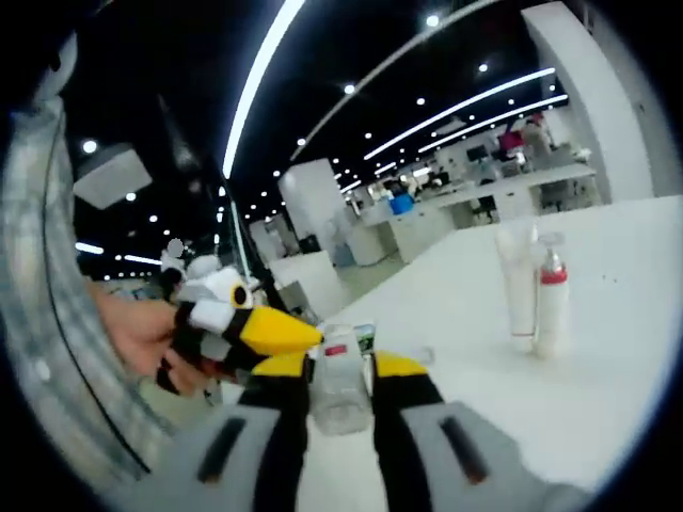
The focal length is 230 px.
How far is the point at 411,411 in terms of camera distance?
0.200 ft

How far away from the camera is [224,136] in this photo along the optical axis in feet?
8.273

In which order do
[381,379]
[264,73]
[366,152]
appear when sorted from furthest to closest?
[366,152]
[264,73]
[381,379]

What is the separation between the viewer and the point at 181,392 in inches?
5.35

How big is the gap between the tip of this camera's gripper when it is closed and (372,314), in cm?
46.6

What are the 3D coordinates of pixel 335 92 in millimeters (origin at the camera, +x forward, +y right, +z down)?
(2659, -85, -2382)

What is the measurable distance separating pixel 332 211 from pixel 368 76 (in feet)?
9.728

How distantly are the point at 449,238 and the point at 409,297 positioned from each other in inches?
22.57

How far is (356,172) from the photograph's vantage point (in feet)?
18.477

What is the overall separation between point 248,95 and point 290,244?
400.4 centimetres

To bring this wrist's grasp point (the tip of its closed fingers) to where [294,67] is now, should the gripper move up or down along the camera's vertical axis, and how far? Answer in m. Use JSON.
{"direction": "up", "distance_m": 2.241}

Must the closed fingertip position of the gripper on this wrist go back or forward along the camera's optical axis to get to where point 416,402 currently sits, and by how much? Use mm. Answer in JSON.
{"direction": "back", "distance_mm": 61}

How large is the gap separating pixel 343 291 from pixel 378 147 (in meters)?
4.295

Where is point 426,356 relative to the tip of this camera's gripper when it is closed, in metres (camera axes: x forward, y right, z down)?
(0.204, 0.132, 0.119)

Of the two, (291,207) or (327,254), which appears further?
(291,207)

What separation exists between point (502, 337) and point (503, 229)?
19.3 centimetres

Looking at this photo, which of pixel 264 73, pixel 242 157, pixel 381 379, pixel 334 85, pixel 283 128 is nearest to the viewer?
pixel 381 379

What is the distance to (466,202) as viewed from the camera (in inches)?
110.47

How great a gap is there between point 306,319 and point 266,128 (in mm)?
2895

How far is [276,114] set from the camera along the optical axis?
275.8 centimetres

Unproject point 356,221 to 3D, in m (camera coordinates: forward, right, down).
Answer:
(4.236, 0.296, -0.629)

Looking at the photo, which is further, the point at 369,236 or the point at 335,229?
the point at 335,229

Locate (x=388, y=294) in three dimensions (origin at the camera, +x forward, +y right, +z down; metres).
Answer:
(0.659, 0.144, 0.123)

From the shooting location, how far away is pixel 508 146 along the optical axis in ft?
10.962

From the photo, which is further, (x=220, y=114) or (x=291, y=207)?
(x=291, y=207)

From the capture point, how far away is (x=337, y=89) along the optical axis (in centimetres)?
259.5

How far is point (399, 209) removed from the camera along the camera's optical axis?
3.047 meters
